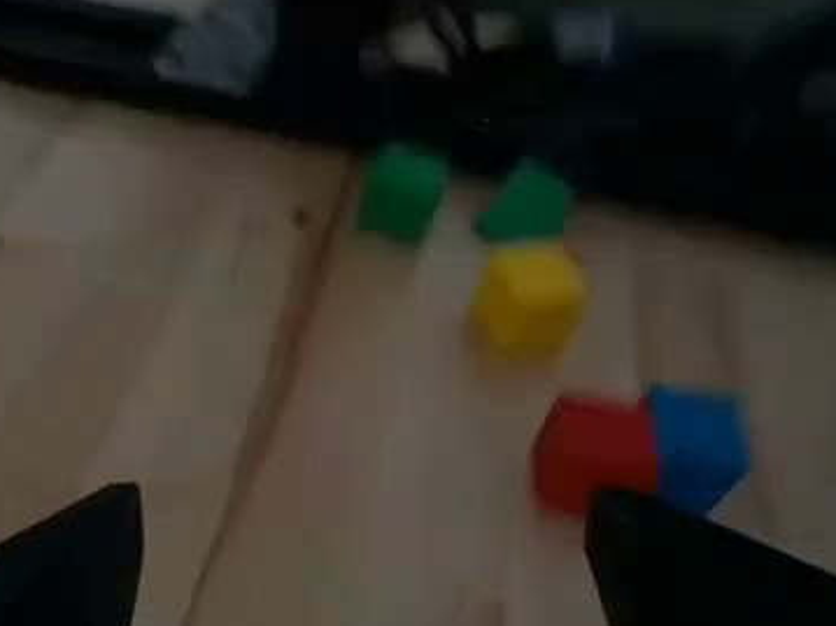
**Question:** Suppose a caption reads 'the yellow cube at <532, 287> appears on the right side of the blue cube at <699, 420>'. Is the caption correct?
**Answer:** no

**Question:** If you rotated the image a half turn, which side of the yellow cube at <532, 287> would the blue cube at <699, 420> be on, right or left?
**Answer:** left

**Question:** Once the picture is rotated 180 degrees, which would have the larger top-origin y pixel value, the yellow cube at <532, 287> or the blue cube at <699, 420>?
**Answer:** the yellow cube

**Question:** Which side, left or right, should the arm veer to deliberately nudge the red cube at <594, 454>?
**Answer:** right

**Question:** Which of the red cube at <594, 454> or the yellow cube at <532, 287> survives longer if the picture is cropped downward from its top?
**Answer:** the red cube

